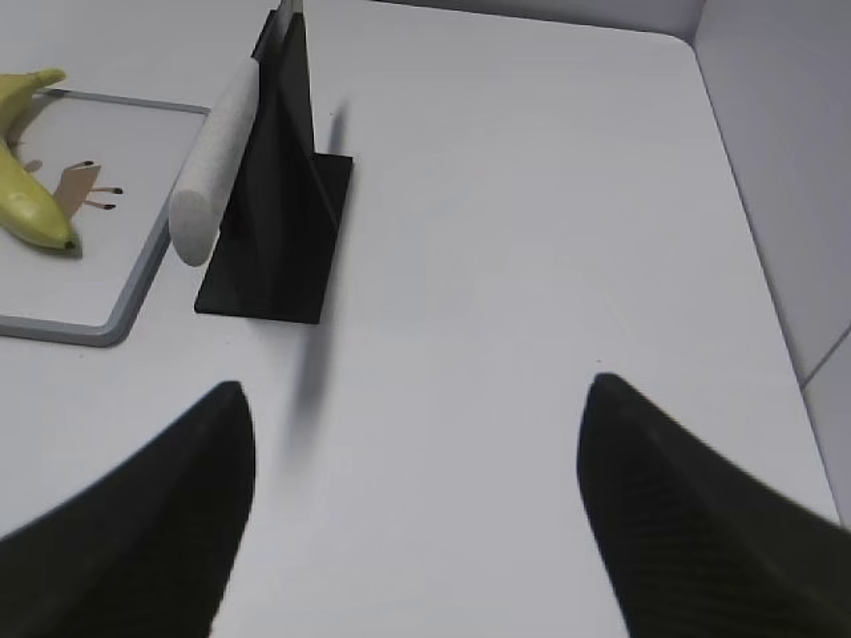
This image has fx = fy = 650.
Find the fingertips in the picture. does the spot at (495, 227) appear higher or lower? higher
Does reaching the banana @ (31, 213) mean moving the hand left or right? left
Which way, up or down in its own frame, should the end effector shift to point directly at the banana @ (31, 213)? down
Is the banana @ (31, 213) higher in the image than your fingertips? yes
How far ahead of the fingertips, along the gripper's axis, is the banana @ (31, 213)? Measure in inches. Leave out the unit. 12
